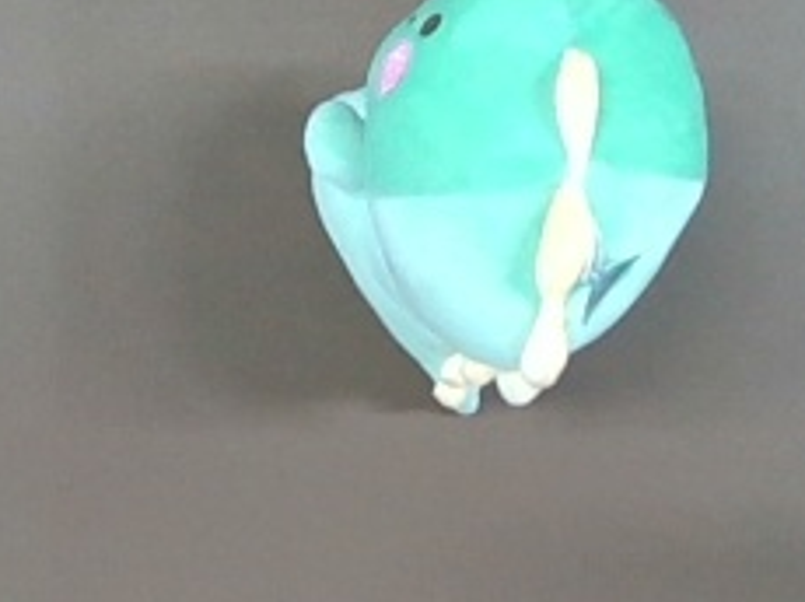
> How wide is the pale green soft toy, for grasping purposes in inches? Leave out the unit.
4.2
